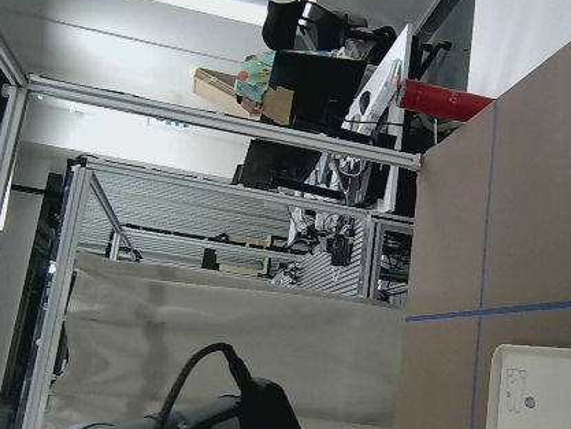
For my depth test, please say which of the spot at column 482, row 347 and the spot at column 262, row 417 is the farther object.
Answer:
spot at column 482, row 347
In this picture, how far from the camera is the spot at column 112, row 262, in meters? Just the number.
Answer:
1.97
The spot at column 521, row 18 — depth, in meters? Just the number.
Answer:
1.35
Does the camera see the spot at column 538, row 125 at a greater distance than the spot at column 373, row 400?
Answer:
Nope.
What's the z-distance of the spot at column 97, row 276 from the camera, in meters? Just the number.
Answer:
1.94
